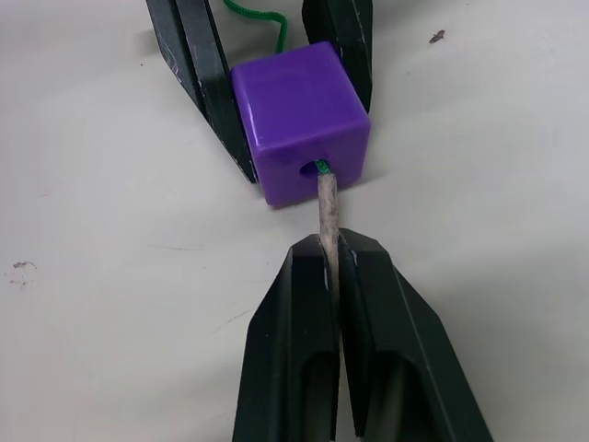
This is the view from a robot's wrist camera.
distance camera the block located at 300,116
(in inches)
3.6
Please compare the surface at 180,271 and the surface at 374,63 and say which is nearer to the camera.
surface at 180,271
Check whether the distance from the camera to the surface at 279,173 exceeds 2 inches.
Yep.
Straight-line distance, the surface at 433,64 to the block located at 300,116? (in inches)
2.5
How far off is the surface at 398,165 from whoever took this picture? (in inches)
4.4
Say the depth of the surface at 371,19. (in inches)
4.0
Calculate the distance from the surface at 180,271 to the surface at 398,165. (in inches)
2.9
